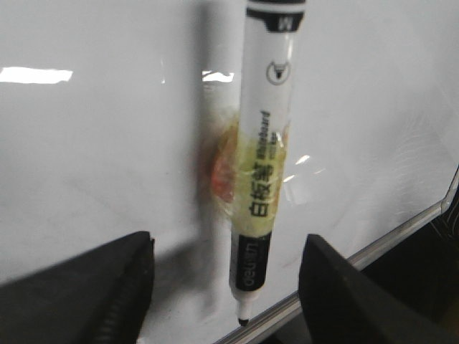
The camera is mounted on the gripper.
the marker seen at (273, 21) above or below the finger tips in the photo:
Above.
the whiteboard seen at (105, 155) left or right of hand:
Left.
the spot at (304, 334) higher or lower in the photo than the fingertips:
Lower.
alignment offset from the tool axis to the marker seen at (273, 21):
1.0 centimeters right / 7.2 centimeters up.
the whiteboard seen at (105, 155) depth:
10.1 centimeters.
